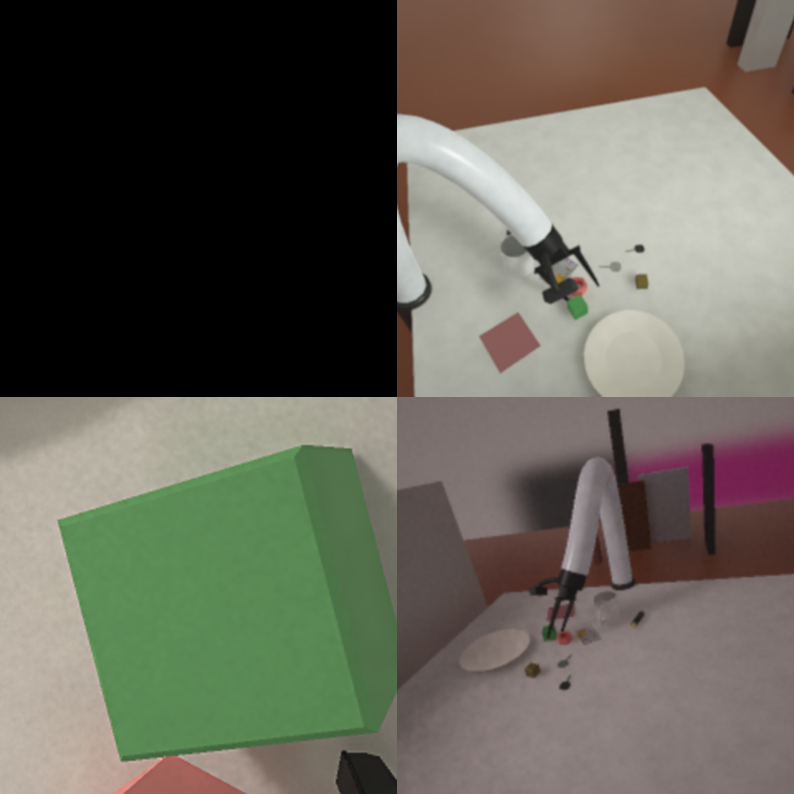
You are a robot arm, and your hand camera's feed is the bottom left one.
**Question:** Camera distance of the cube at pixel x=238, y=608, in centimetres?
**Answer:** About 9.3cm

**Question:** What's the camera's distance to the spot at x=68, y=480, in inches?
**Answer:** About 5.4in

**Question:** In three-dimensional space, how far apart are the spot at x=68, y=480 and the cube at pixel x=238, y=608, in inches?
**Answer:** About 2.2in

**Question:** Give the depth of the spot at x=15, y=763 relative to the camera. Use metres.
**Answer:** About 0.150m

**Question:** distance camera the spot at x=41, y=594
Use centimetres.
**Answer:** About 14.2cm

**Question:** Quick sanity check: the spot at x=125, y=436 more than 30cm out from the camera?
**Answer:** No

